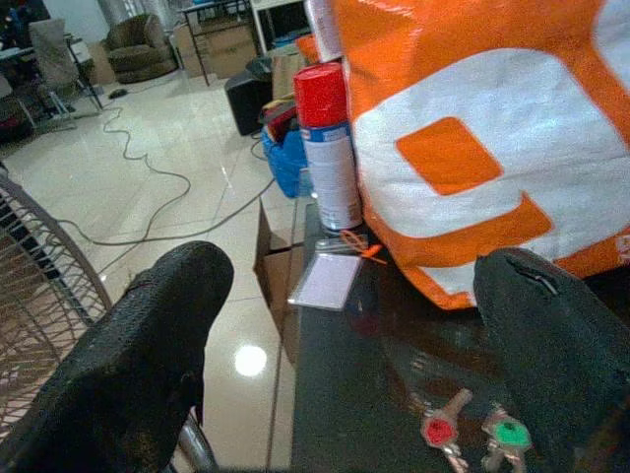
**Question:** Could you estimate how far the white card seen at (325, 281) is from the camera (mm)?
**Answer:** Around 437 mm.

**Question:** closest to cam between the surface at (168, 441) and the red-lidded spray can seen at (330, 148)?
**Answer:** Going with the surface at (168, 441).

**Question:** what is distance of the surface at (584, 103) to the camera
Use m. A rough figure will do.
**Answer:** Somewhere near 0.25 m.

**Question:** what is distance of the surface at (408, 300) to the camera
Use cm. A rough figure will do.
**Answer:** It's about 39 cm away.

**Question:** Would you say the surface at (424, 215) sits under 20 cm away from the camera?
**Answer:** nope

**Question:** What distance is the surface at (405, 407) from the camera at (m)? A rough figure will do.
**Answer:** It's 0.31 m away.

